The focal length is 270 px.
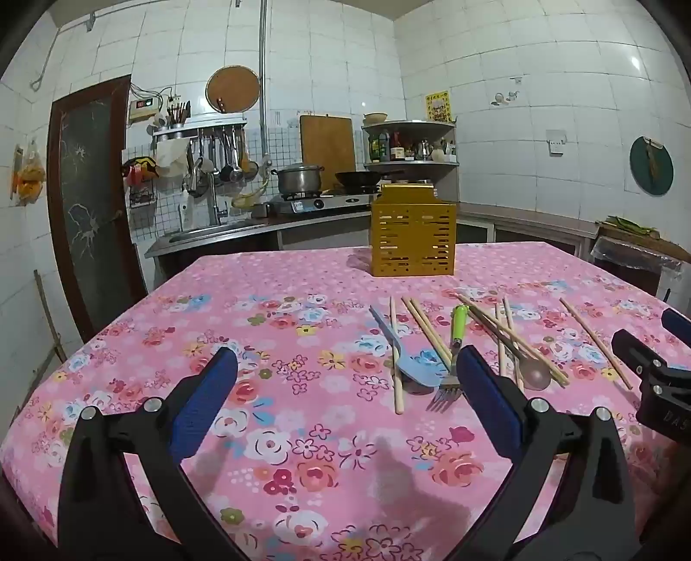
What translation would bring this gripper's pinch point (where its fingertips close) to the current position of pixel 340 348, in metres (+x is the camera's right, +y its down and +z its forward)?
(-0.004, 0.043, 0.146)

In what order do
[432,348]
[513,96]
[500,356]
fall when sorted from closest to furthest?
[500,356], [432,348], [513,96]

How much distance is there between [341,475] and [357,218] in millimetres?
1417

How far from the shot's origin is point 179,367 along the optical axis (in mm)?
235

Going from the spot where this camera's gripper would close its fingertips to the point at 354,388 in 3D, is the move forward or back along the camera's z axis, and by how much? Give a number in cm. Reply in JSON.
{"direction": "forward", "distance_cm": 8.6}

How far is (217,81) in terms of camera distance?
1220 millimetres

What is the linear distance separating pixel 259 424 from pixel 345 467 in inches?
2.98

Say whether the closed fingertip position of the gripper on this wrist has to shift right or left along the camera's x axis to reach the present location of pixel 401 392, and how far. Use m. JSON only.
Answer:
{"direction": "right", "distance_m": 0.048}

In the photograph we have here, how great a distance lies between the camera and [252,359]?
0.258 meters

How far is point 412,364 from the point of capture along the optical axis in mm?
233

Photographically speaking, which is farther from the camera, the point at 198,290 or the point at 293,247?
the point at 293,247

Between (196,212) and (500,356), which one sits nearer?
(500,356)

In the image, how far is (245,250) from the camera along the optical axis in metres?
1.206

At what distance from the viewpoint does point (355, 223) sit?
4.839 feet

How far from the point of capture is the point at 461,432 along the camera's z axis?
0.156 meters

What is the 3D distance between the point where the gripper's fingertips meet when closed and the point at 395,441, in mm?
95

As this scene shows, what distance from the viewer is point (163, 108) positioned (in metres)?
1.090

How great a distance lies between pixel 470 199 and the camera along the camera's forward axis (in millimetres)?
1849

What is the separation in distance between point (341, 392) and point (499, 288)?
0.322m

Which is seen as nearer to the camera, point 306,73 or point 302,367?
point 302,367

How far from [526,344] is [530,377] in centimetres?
5.3

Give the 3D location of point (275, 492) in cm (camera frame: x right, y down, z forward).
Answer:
(-4.4, 13.6, 12.2)

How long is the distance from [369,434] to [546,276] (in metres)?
0.474

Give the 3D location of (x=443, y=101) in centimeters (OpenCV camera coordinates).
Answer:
(80.7, -142.7, 174.2)

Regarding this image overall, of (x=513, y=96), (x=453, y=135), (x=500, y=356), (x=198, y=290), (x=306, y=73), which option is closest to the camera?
(x=500, y=356)

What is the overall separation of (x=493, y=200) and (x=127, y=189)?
7.966ft

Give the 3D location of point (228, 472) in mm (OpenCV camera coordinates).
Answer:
(-79, 134, 131)
